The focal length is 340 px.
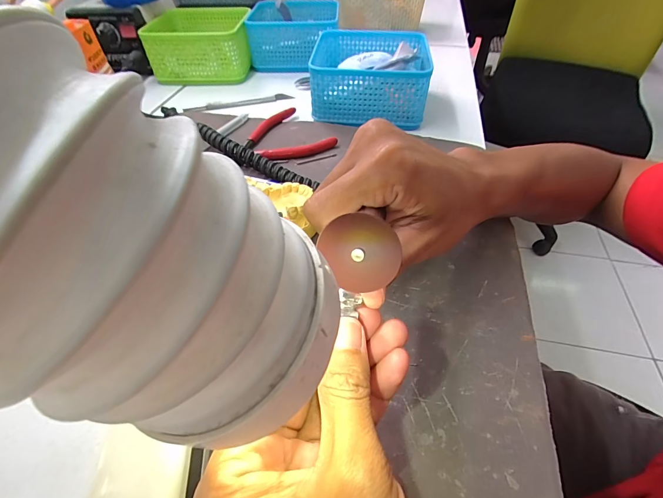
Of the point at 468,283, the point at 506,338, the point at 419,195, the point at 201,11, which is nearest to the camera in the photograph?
the point at 419,195

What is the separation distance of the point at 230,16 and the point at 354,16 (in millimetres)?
223

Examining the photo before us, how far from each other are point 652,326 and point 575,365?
0.24 metres

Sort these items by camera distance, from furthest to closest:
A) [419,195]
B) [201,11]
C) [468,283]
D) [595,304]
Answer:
[595,304] → [201,11] → [468,283] → [419,195]

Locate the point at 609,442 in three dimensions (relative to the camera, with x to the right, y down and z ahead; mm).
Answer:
(295, 204, 360)

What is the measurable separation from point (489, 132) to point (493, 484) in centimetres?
110.0

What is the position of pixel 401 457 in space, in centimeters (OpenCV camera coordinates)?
(3.4, 10.2, 16.6)

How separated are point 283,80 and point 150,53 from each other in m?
0.17

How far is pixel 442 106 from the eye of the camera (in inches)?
16.45

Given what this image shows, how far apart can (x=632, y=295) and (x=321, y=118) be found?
113.0cm

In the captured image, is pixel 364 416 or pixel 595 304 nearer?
pixel 364 416

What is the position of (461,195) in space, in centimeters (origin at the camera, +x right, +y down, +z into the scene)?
(7.2, -3.0, 19.0)

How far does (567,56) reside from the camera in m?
1.23

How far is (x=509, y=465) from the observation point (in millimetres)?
164

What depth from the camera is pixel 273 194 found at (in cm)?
27.7

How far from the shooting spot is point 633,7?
1.13 meters

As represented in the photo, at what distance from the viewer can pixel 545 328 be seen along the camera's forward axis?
1046mm

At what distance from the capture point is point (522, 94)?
1.13 metres

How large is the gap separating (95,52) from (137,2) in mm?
156

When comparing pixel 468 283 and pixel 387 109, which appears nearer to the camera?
pixel 468 283

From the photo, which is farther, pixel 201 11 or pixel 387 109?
pixel 201 11

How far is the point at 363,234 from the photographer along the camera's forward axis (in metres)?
0.13

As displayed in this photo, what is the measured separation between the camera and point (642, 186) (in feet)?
0.98
